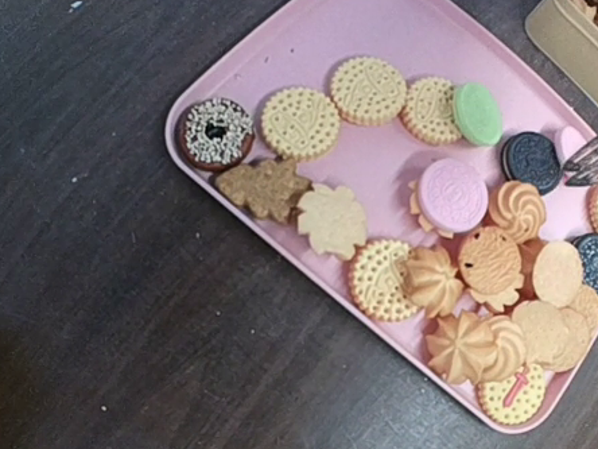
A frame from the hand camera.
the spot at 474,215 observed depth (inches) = 10.0
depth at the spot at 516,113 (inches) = 11.5
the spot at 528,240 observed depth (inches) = 10.2
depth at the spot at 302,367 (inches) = 9.9
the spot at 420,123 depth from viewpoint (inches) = 10.8
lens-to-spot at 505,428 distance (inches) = 9.4
